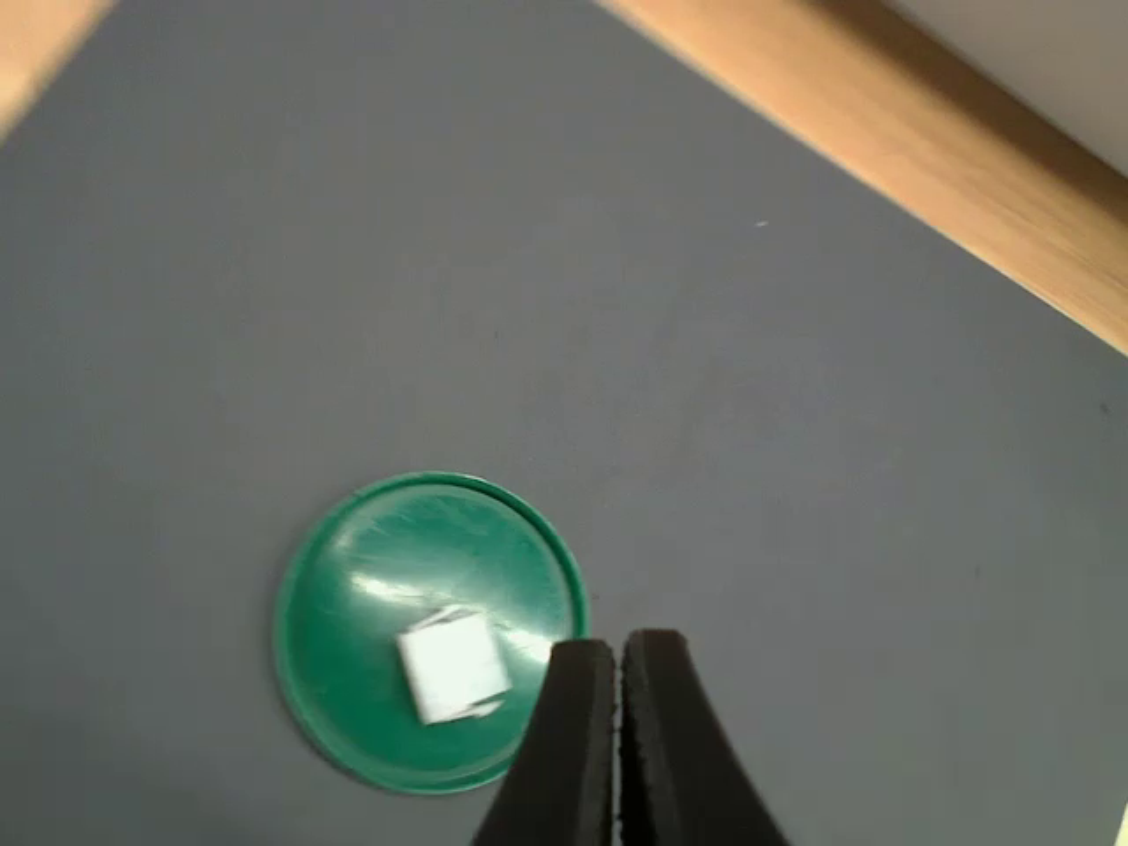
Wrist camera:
Find the depth of the green lid. A rough figure will do. Tell me briefly.
Looks like 11 in.
Could you tell me whether the white terminal would fit into a gap 0.5 in wide?
No
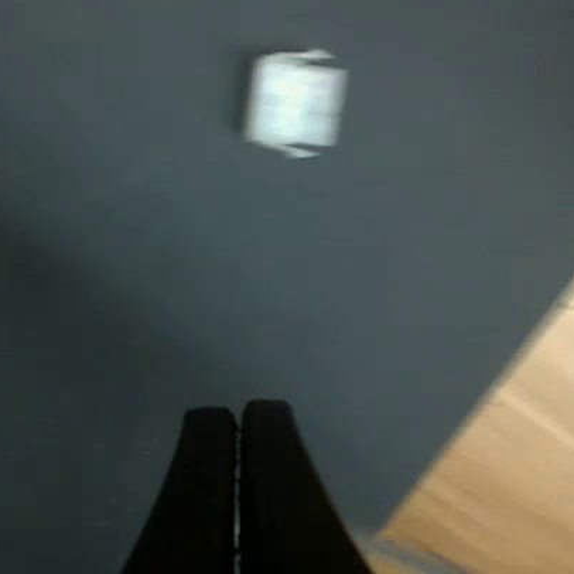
Find the depth of the white terminal. A rough figure will do. Tell me briefly.
Looks like 10 in.
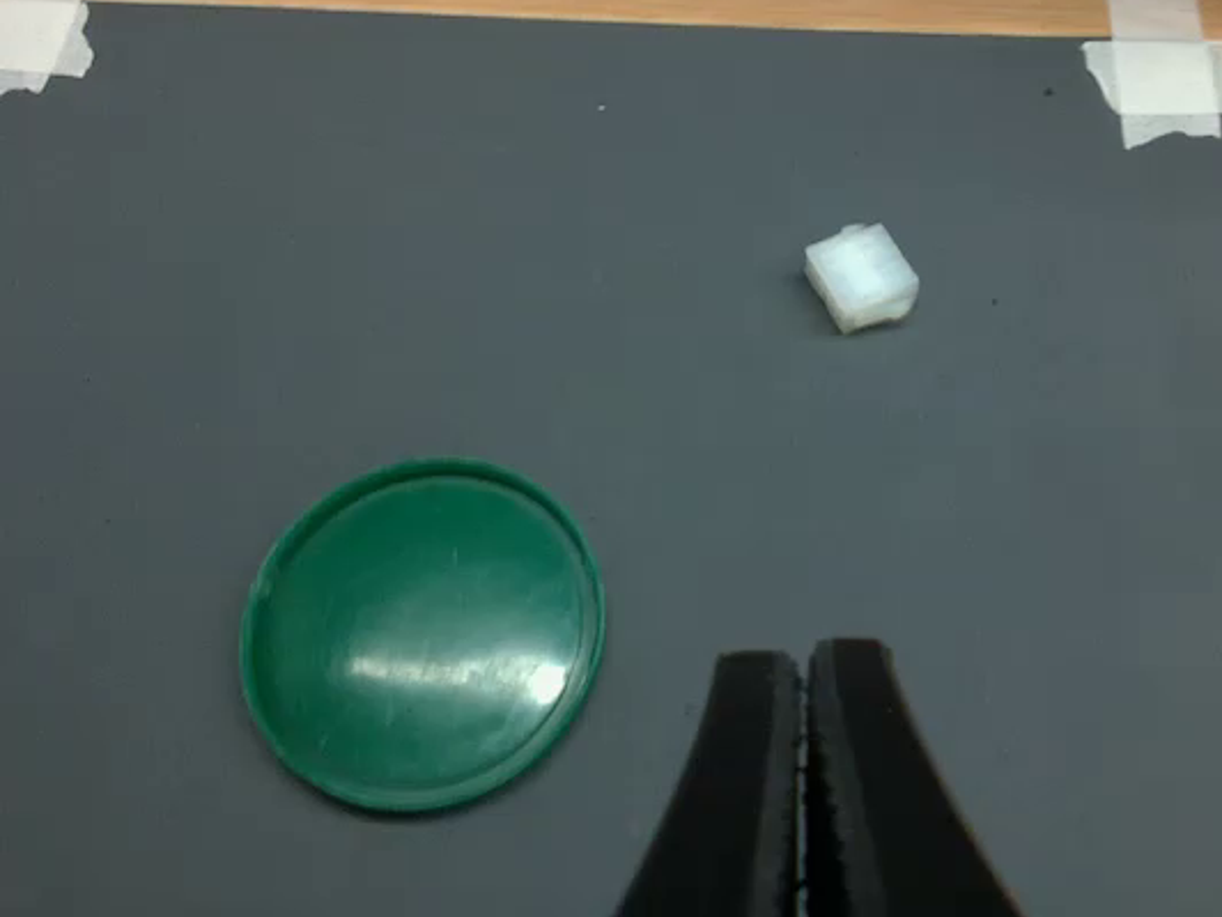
Find the depth of the round green lid. A rough figure will do. Tell me briefly.
Looks like 13 in.
